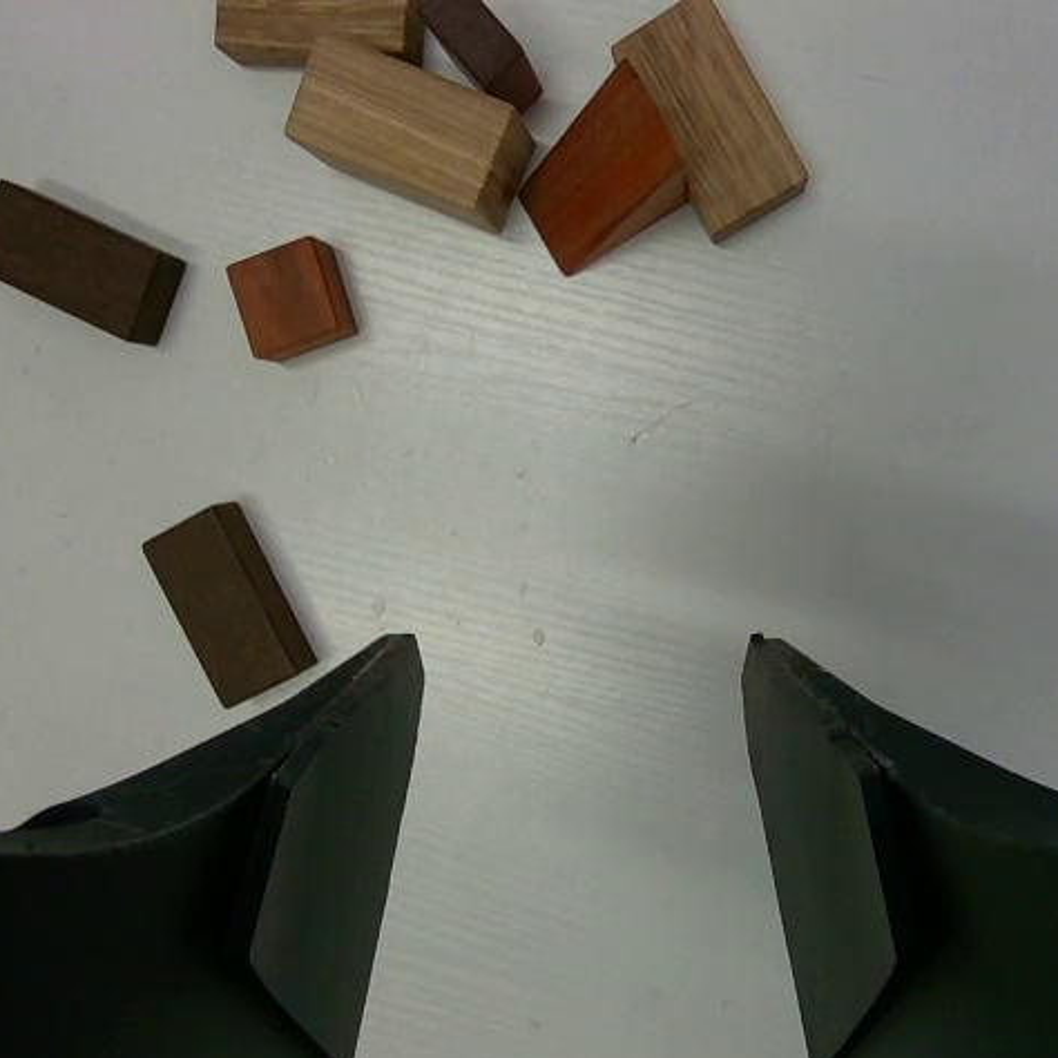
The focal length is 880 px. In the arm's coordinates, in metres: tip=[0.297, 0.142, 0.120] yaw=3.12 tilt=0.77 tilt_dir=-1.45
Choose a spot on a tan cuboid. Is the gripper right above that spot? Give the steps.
Tan cuboid: pixel (411, 130)
Going straight down, the gripper lands at: (637, 564)
Error right in the image: about -0.057 m
Error up in the image: about 0.120 m
Image right, in the arm's axes = (cos(yaw), sin(yaw)) = (cos(3.12), sin(3.12)) = (-1.000, 0.022)
Image up, in the arm's axes = (-sin(yaw), cos(yaw)) = (-0.022, -1.000)
Move = error right * image right + error up * image up = -0.057 * (-1.000, 0.022) + 0.120 * (-0.022, -1.000) = (0.054, -0.121) m
New position = tip + move = (0.297, 0.142) + (0.054, -0.121) = (0.351, 0.021) m
Length of the move = sqrt(0.054^2 + (-0.121)^2) = 0.133 m
Lined up (within 0.02 m)? 0.133 >= 0.02, so no
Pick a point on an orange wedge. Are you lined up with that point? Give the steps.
Orange wedge: pixel (603, 172)
Going straight down, the gripper lands at: (637, 564)
Error right in the image: about -0.006 m
Error up in the image: about 0.108 m
Image right, in the arm's axes = (cos(yaw), sin(yaw)) = (cos(3.12), sin(3.12)) = (-1.000, 0.022)
Image up, in the arm's axes = (-sin(yaw), cos(yaw)) = (-0.022, -1.000)
Move = error right * image right + error up * image up = -0.006 * (-1.000, 0.022) + 0.108 * (-0.022, -1.000) = (0.004, -0.108) m
New position = tip + move = (0.297, 0.142) + (0.004, -0.108) = (0.301, 0.034) m
Length of the move = sqrt(0.004^2 + (-0.108)^2) = 0.108 m
Lined up (within 0.02 m)? 0.108 >= 0.02, so no
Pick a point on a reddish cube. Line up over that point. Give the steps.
Reddish cube: pixel (291, 297)
Going straight down, the gripper lands at: (637, 564)
Error right in the image: about -0.101 m
Error up in the image: about 0.080 m
Image right, in the arm's axes = (cos(yaw), sin(yaw)) = (cos(3.12), sin(3.12)) = (-1.000, 0.022)
Image up, in the arm's axes = (-sin(yaw), cos(yaw)) = (-0.022, -1.000)
Move = error right * image right + error up * image up = -0.101 * (-1.000, 0.022) + 0.080 * (-0.022, -1.000) = (0.099, -0.082) m
New position = tip + move = (0.297, 0.142) + (0.099, -0.082) = (0.396, 0.060) m
Length of the move = sqrt(0.099^2 + (-0.082)^2) = 0.129 m
Lined up already (within 0.02 m)? 0.129 >= 0.02, so no
